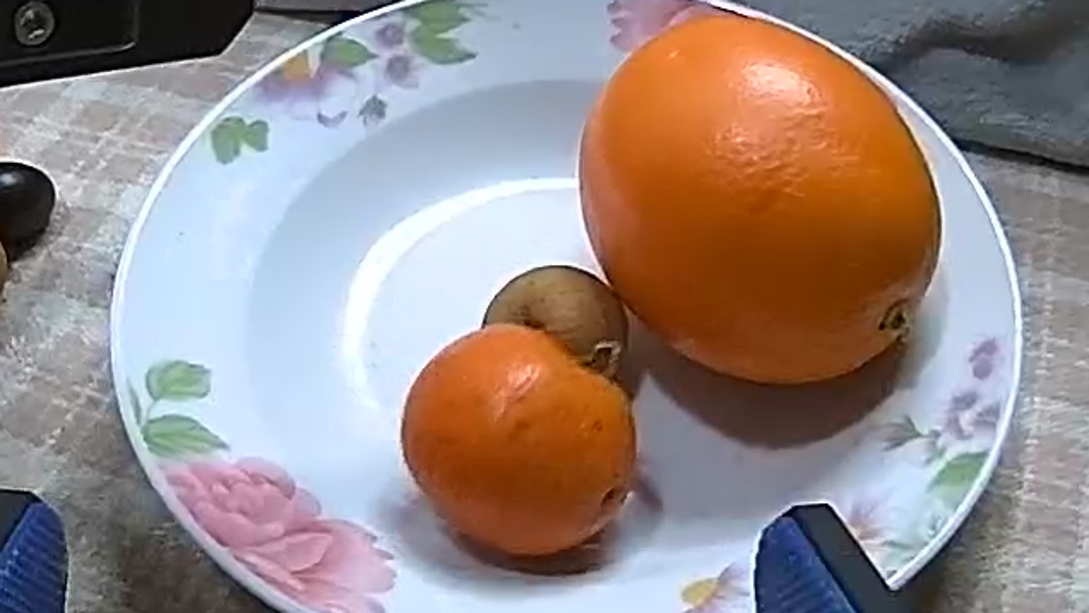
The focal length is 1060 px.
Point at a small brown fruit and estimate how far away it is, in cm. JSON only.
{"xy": [553, 314], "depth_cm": 19.7}
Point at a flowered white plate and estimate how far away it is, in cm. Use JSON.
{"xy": [327, 250], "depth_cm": 23.7}
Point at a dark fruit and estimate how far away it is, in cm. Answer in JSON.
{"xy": [14, 202], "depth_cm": 25.7}
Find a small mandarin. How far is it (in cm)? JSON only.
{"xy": [519, 442], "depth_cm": 16.5}
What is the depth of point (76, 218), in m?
0.273
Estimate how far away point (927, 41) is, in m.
0.246
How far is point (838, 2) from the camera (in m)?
0.255
